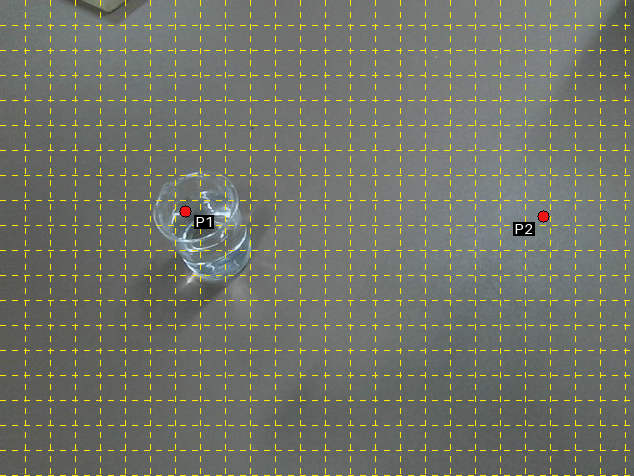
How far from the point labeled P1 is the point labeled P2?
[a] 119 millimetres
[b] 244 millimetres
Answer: b
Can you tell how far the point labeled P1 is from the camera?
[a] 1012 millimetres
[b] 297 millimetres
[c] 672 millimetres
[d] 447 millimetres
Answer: b
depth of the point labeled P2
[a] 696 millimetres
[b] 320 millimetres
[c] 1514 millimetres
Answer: b
